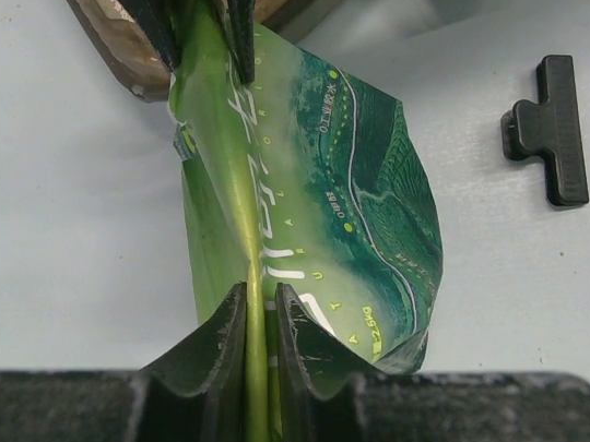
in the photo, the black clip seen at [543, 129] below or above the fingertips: above
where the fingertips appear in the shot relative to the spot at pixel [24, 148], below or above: below
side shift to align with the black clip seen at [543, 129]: 18.1 cm right
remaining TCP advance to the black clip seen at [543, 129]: 14.0 cm
